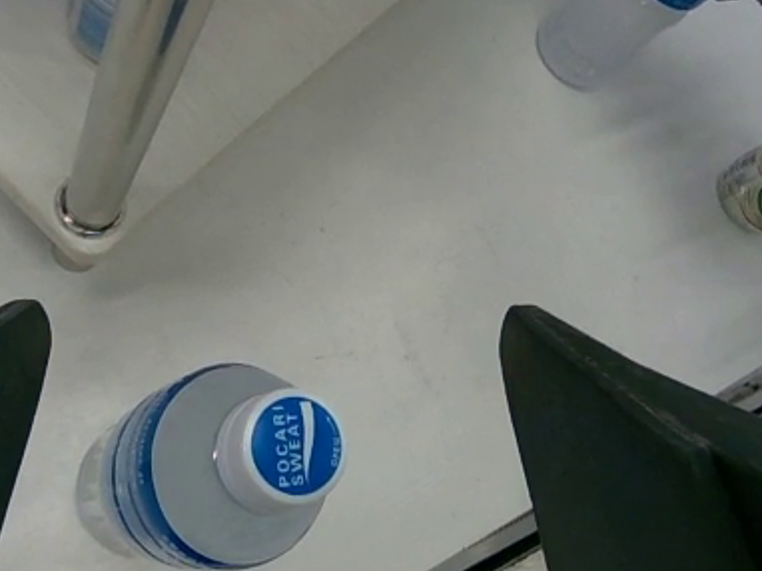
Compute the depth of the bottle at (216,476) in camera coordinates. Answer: approximately 21.1cm
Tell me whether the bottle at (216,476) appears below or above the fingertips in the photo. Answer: below
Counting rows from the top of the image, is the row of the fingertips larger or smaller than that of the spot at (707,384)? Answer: smaller
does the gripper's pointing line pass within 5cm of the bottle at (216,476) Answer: nope
